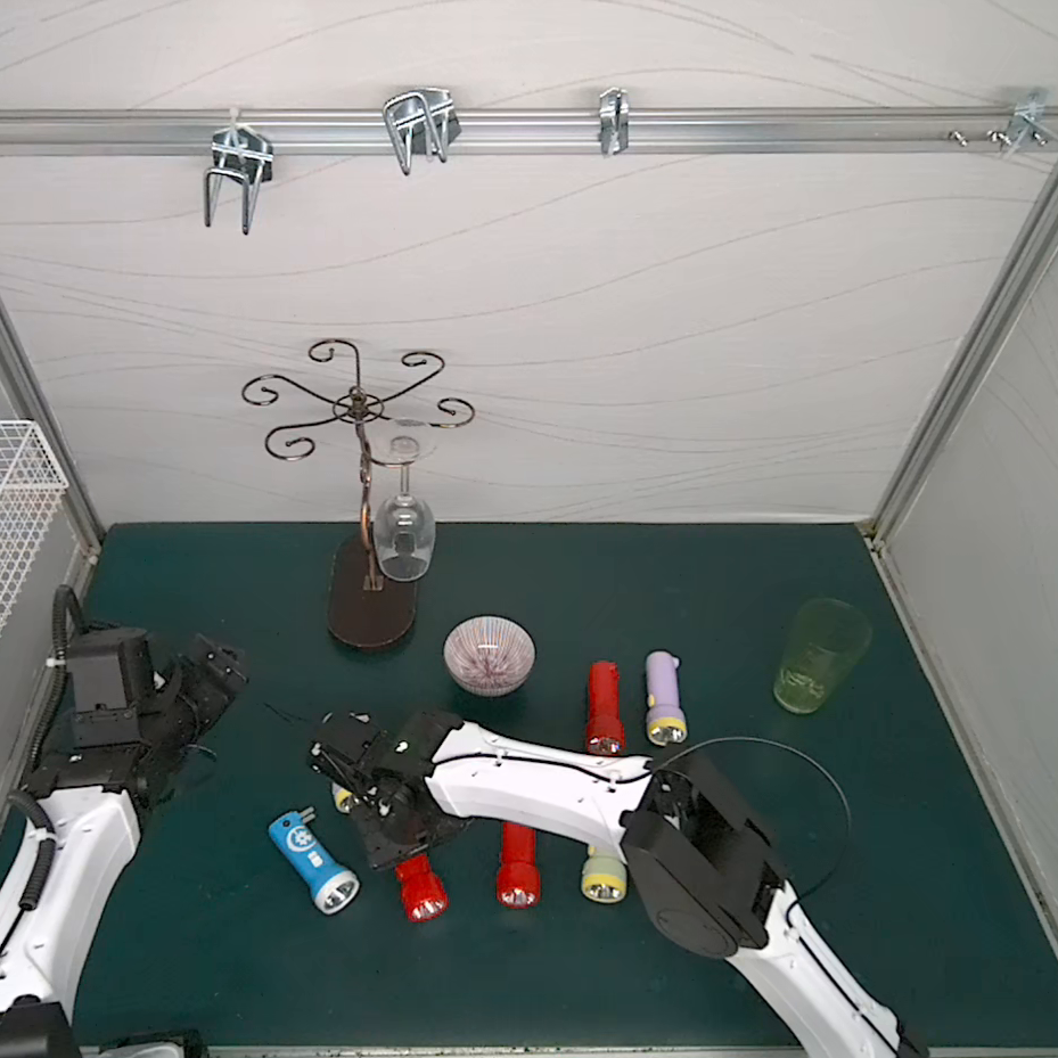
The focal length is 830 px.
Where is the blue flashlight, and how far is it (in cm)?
(330, 888), 85.4 cm
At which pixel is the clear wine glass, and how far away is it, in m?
(402, 524), 0.908 m
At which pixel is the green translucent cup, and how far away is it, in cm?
(830, 631), 98.4 cm
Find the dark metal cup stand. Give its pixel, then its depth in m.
(367, 412), 0.921 m
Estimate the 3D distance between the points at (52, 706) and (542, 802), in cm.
38.4
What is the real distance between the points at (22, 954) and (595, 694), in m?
0.716
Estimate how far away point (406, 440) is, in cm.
85.5
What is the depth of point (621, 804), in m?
0.569
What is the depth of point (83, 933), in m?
0.503
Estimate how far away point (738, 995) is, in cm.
82.8
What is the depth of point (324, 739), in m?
0.745
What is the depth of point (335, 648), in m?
1.118
